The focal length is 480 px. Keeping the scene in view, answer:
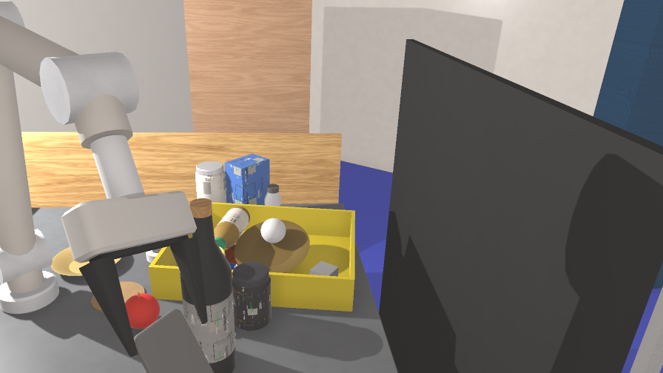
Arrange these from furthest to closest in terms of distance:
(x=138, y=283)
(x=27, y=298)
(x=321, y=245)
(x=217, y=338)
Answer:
(x=321, y=245)
(x=138, y=283)
(x=27, y=298)
(x=217, y=338)

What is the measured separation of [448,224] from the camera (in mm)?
957

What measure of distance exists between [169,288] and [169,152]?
1.986 feet

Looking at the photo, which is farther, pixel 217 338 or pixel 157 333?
pixel 217 338

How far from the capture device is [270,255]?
3.490 ft

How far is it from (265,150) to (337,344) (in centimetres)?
76.1

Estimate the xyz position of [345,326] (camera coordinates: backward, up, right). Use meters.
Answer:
(-0.900, -0.264, 0.026)

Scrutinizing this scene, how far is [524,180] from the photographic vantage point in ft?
2.182

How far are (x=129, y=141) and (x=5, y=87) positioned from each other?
28.05 inches

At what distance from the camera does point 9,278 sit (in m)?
0.864

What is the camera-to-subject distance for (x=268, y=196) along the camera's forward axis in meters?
1.192

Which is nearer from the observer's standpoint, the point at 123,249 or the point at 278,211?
the point at 123,249

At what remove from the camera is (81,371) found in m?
0.772

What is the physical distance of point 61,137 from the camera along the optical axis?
4.522ft

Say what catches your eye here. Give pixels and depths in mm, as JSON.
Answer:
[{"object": "ball", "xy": [273, 230], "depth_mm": 1055}, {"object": "box", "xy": [247, 180], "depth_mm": 1187}, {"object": "jar", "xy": [251, 296], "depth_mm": 839}, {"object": "bottle", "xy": [216, 295], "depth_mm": 703}]

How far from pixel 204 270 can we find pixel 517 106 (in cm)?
51.0

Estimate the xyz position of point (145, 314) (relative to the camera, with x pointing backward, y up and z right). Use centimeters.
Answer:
(-84.3, -22.8, -33.0)

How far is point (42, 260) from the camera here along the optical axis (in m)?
0.894
